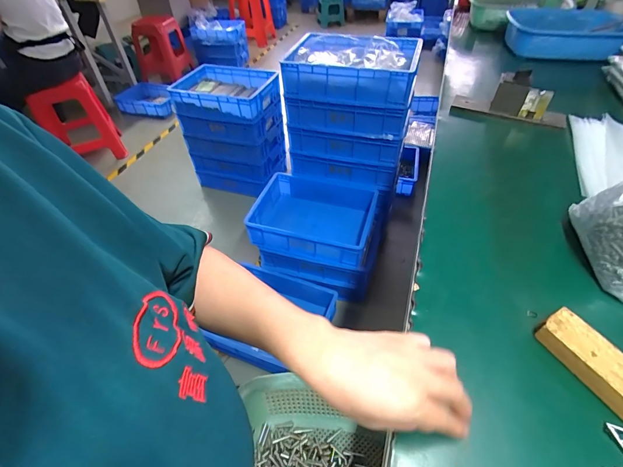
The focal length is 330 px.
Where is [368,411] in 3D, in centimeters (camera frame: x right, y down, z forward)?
(4.3, 13.3, 24.8)

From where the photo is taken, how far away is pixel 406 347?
27.7 cm

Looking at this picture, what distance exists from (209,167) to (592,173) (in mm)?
1432

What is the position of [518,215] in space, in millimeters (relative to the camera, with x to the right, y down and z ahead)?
(301, -26, 482)

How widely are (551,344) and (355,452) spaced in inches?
9.79

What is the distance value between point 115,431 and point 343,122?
1041mm

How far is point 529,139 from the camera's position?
0.618 m

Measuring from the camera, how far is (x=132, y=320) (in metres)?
0.179

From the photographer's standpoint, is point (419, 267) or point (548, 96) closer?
point (419, 267)

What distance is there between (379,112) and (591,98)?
498mm

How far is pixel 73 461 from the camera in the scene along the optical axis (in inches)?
5.34

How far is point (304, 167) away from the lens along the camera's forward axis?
124.0 centimetres

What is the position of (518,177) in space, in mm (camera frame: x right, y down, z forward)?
(331, -89, 529)

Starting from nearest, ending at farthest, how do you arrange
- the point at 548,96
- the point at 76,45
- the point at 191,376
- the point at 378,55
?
the point at 191,376, the point at 548,96, the point at 378,55, the point at 76,45

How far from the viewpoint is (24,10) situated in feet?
4.598

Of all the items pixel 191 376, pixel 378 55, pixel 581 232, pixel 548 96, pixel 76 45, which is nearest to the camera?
pixel 191 376

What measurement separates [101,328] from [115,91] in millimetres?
2824

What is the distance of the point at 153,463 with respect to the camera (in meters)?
0.155

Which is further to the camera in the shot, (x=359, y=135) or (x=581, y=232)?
(x=359, y=135)

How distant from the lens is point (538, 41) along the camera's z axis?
82.3 cm

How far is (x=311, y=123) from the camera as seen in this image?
1114mm

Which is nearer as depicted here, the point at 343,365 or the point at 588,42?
the point at 343,365

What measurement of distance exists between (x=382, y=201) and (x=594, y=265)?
845mm
